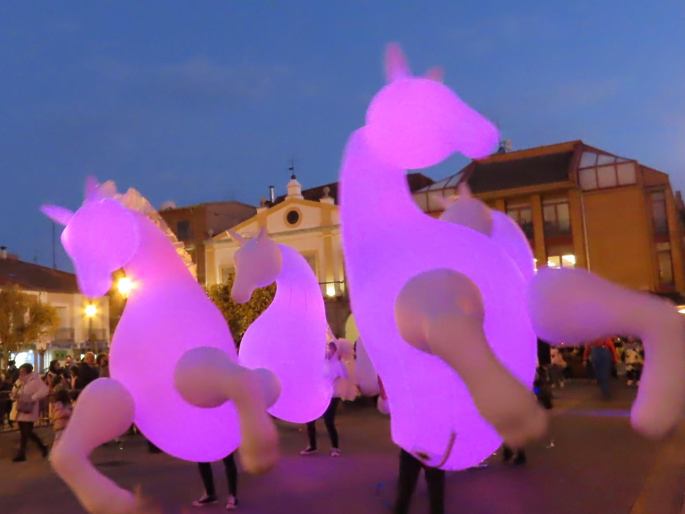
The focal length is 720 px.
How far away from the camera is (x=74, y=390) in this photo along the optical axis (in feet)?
41.9

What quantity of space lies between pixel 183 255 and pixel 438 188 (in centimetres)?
3219

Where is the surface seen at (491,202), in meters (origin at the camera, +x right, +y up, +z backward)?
(6.98, 2.59, -35.64)

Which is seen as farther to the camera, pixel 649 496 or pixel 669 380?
pixel 649 496

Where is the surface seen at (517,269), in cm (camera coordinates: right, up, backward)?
(64, -5, -280)

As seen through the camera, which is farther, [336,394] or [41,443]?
[41,443]

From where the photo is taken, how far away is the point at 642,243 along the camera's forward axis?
3354 cm

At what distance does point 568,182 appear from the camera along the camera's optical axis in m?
34.2

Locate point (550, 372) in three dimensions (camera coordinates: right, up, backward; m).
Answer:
(6.23, -3.51, -22.84)

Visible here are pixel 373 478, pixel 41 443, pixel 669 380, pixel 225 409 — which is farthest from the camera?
pixel 41 443

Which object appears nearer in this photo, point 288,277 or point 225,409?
point 225,409

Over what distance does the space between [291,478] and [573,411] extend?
919 cm

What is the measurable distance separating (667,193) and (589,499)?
3014 cm

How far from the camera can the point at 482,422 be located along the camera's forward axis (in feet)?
9.51

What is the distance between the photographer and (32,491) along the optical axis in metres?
8.32

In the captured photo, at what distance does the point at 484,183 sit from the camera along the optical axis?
36.6 metres

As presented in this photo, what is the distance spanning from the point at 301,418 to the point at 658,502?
18.0 ft

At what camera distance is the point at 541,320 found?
260 cm

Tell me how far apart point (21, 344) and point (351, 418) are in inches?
776

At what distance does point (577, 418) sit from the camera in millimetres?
14710

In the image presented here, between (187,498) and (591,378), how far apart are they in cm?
2126

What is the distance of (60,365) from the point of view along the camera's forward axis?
68.9ft

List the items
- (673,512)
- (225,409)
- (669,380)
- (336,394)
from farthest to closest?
(673,512), (336,394), (225,409), (669,380)
